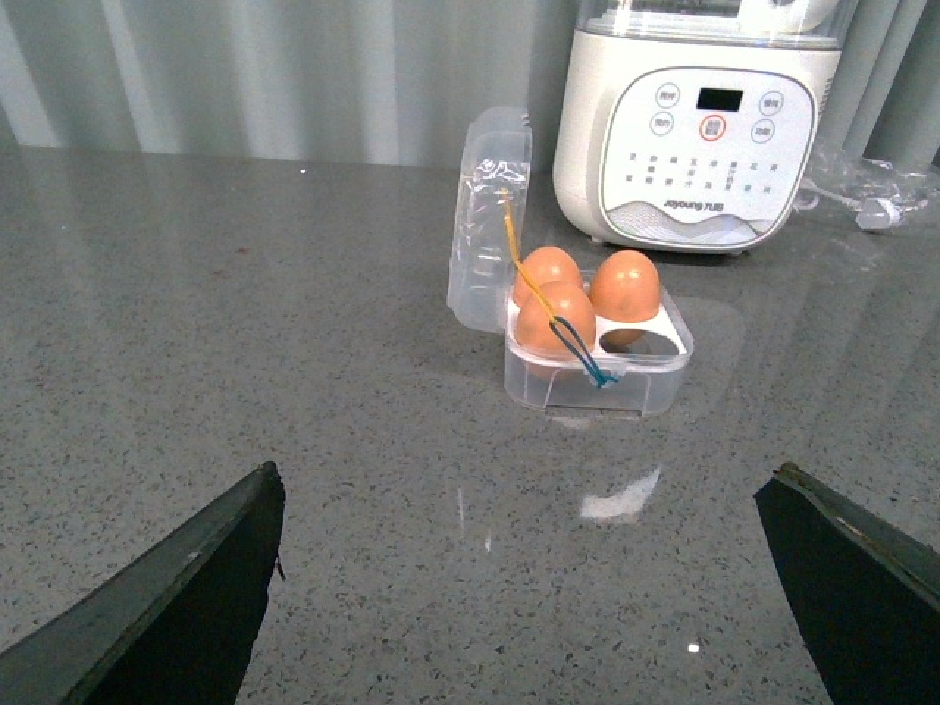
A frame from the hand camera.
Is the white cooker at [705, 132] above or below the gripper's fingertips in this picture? The white cooker at [705, 132] appears above the gripper's fingertips in the picture.
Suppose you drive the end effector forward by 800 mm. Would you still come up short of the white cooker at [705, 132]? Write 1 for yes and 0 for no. 0
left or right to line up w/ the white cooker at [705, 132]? For alignment with the white cooker at [705, 132], the direction of travel is right.
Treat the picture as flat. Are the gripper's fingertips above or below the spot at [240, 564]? In the picture, the gripper's fingertips are above the spot at [240, 564].
